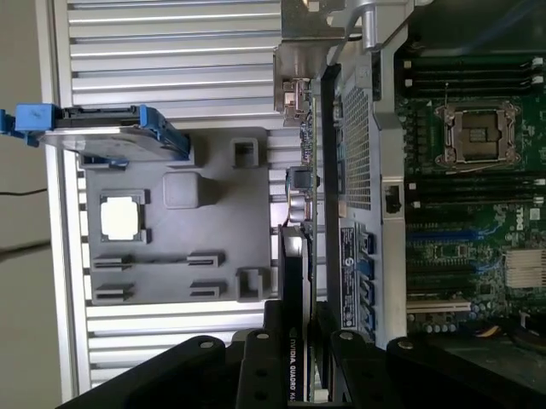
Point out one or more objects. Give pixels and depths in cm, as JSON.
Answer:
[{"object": "grey tray", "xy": [223, 196], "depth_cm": 40.1}, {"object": "blue caddy", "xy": [112, 141], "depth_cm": 27.9}, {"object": "processor chip", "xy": [120, 217], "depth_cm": 38.5}]

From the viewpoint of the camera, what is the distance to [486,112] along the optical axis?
384 millimetres

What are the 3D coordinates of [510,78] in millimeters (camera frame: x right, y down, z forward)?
(272, -148, 382)

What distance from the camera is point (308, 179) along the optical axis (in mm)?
157

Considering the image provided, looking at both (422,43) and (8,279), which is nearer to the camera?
(422,43)

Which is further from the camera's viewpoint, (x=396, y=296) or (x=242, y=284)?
(x=242, y=284)

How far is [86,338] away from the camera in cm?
41.3

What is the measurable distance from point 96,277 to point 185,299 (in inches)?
4.31

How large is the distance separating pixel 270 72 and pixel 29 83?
1252 mm

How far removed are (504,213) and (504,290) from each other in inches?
3.64

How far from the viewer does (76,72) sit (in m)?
0.40

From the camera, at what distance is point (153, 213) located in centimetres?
39.9

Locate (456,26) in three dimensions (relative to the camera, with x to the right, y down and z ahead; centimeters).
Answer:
(17.7, -17.5, 32.2)

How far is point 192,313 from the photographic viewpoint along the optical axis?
413 mm

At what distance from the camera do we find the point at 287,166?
0.41 meters

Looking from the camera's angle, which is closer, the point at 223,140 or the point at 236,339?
the point at 236,339

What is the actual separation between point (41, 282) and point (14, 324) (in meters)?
0.19

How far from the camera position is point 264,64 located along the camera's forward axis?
402 mm
